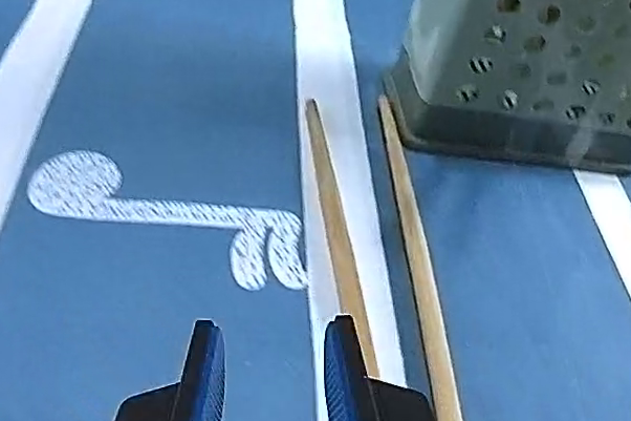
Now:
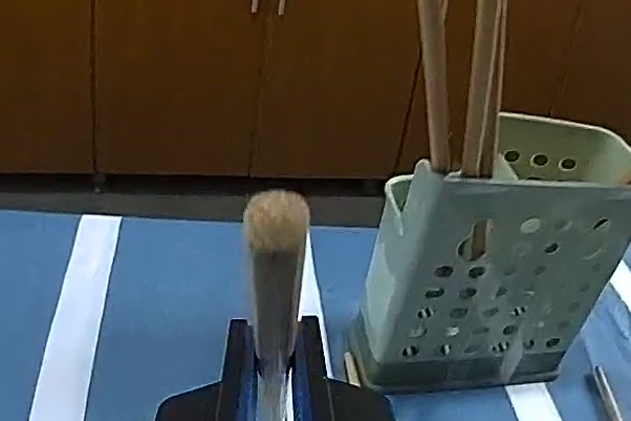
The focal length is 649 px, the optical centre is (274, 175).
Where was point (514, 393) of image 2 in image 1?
[584, 181]
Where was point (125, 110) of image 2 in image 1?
out of view
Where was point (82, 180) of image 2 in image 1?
out of view
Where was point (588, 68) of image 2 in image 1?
out of view
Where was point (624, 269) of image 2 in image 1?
out of view
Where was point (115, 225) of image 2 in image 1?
out of view
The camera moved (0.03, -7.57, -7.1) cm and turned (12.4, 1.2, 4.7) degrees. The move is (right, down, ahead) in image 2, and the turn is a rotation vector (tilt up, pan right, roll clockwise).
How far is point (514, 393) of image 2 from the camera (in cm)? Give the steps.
Same point in image 1: (584, 181)
Lens distortion: too large to triangulate
Depth by eye ≈ 34.5 cm
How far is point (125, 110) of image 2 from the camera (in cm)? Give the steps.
Same point in image 1: out of view, so can't triangulate
Depth by eye ≈ 146.1 cm
